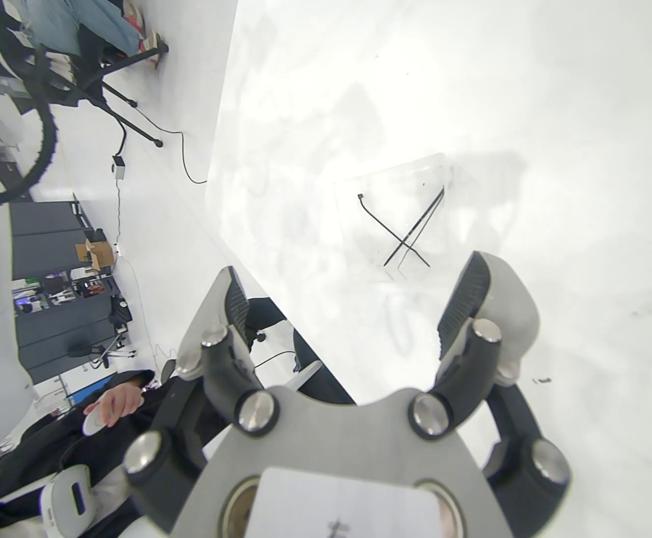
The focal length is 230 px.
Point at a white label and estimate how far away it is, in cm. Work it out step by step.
Pixel: (295, 503)
Edge pixels: (254, 502), (437, 502)
Apparent span = 437 - 254 = 183 px
Physical span ~ 3.7 cm
Distance from the camera = focal length * physical span / apparent span = 230 * 3.7 / 183 = 4.7 cm
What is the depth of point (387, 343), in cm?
24.8
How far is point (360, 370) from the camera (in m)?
0.278
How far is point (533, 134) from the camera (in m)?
0.148
